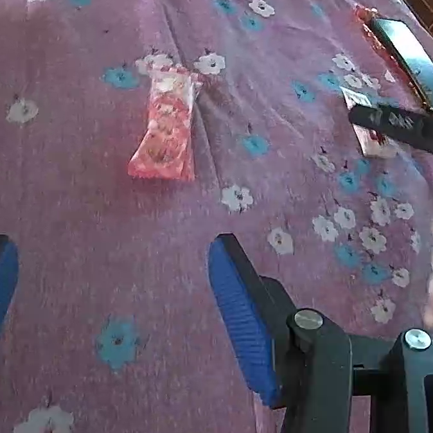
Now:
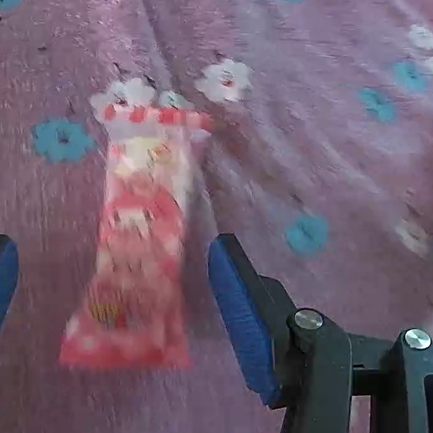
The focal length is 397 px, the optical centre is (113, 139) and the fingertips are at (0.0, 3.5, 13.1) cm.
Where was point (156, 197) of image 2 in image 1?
[177, 101]
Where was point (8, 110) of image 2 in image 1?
[87, 59]
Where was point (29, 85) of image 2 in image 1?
[99, 48]
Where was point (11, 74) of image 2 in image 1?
[88, 41]
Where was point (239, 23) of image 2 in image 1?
[221, 37]
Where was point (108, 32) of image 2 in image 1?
[145, 27]
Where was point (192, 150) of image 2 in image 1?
[194, 88]
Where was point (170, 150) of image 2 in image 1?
[183, 85]
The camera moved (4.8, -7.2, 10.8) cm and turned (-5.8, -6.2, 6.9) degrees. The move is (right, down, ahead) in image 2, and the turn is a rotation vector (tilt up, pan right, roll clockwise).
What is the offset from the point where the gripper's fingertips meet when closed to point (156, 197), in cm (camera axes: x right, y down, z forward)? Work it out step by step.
In image 1: (177, 101)
Lens distortion: small
Corrected for the turn = (177, 101) rotated by (5.8, 6.2, -6.9) degrees = (216, 48)
Disparity in y = 48 − 197 = -149 px
Pixels from centre = 48 − 139 = -91 px
Depth = (focal length × move down − pixels from centre × move ahead) / disparity = (397 × (-7.2) − (-91) × 10.8) / (-149) = (-2858.4 − (-982.8)) / (-149) = -1875.6 / (-149) = 12.6 cm
Right of the camera = (x − centre x) × depth / focal length = (156 − 113) × 12.6 / 397 = 1.4 cm
Down from the camera = (y − centre y) × depth / focal length = (197 − 139) × 12.6 / 397 = 1.8 cm
From the fingertips = (right, down, depth) − fingertips = (1.4, 1.8, 12.6) − (0.0, 3.5, 13.1) = (1.4, -1.7, -0.5) cm
Between the fingers? maybe
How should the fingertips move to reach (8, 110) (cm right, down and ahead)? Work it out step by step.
In image 1: (87, 59)
Lens distortion: small
Corrected for the turn = (87, 59) rotated by (5.8, 6.2, -6.9) degrees = (118, 18)
Disparity in x = 118 − 8 = 110 px
Pixels from centre = 118 − 113 = 5 px
Depth = (focal length × move right − pixels from centre × move ahead) / disparity = (397 × 4.8 − 5 × 10.8) / 110 = (1905.6 − 54) / 110 = 1851.6 / 110 = 16.8 cm
Right of the camera = (x − centre x) × depth / focal length = (8 − 113) × 16.8 / 397 = -4.4 cm
Down from the camera = (y − centre y) × depth / focal length = (110 − 139) × 16.8 / 397 = -1.2 cm
From the fingertips = (right, down, depth) − fingertips = (-4.4, -1.2, 16.8) − (0.0, 3.5, 13.1) = (-4.4, -4.7, 3.7) cm
Between the fingers? no
